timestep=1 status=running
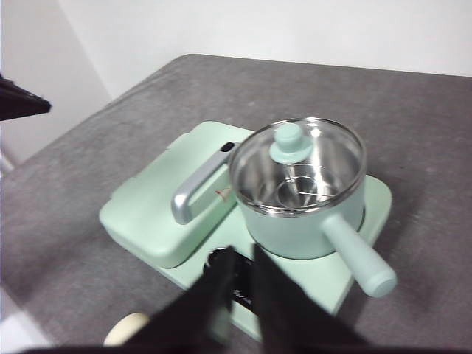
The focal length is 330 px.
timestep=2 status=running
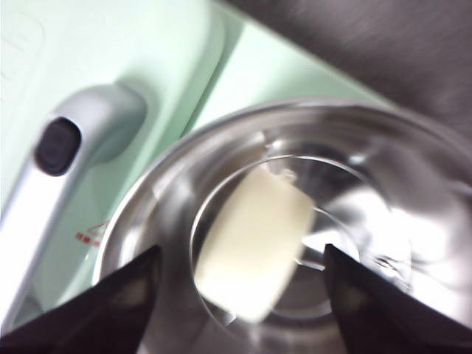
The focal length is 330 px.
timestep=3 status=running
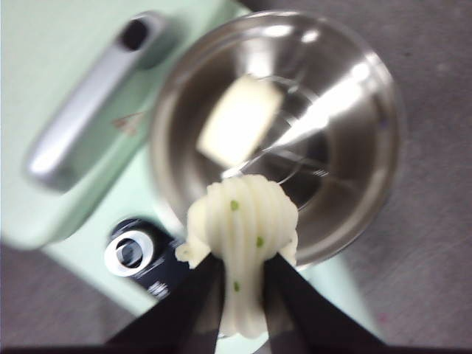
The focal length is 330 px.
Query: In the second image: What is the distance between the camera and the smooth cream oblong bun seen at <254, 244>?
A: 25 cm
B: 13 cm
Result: B
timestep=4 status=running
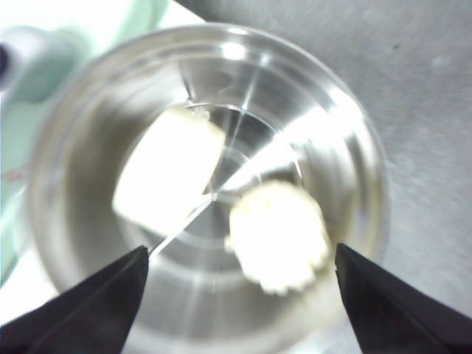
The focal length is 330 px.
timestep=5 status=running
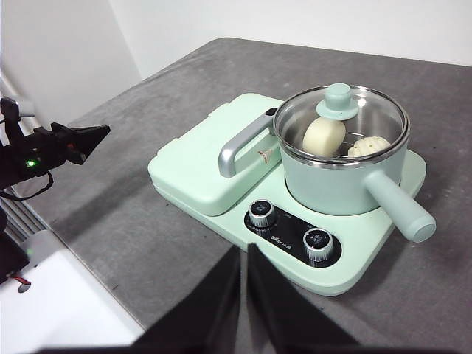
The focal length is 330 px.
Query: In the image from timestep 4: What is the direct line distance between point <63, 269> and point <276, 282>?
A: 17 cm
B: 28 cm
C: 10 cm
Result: C
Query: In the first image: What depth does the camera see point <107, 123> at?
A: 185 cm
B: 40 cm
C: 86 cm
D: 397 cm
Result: C
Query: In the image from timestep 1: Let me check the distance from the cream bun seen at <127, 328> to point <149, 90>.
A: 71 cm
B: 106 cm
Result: A
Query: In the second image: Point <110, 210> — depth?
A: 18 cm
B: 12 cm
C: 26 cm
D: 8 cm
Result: A
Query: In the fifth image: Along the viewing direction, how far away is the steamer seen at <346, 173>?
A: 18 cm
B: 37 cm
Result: B
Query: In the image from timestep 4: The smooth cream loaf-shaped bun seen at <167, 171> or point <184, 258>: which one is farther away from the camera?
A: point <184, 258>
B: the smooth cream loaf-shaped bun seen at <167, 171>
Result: A
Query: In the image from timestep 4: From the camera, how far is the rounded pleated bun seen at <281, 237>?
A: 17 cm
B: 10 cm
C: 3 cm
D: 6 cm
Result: A
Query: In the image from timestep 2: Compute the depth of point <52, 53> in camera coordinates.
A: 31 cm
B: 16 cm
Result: B
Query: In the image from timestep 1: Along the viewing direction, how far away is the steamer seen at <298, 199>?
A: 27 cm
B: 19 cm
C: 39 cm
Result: C
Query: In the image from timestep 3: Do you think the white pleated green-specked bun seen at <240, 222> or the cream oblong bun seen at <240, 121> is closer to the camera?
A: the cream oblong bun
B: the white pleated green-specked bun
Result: B
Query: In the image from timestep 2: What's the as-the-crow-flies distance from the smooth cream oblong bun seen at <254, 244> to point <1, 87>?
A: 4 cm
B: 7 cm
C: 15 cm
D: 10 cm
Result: C
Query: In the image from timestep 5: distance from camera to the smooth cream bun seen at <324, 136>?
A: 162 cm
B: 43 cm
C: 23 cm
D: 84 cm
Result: B
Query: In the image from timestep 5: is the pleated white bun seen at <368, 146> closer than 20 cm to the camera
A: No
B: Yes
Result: A
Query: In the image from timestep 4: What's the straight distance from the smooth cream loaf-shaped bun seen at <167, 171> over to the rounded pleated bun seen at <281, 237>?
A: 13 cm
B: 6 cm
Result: B
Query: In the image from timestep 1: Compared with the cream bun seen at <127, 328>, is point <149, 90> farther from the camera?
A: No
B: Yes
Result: B
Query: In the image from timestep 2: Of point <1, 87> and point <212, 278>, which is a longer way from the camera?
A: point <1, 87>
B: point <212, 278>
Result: A
